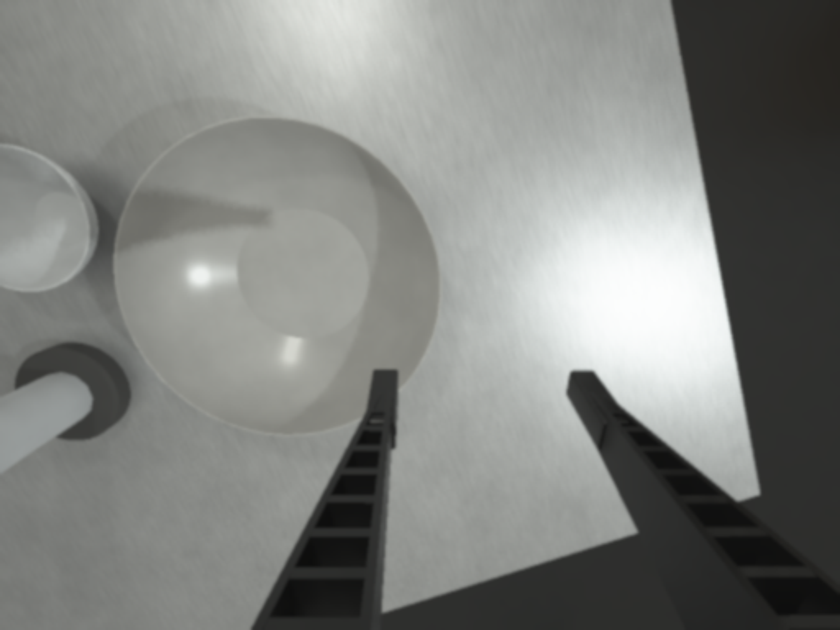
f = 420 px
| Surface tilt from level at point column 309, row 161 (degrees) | 42 degrees |
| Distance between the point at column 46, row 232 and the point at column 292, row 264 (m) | 0.206 m |
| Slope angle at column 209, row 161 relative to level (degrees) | 56 degrees |
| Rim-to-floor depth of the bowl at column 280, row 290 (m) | 0.068 m |
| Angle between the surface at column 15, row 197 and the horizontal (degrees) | 46 degrees |
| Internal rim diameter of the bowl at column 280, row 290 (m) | 0.231 m |
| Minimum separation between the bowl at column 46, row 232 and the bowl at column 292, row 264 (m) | 0.036 m |
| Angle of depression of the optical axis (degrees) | 76 degrees |
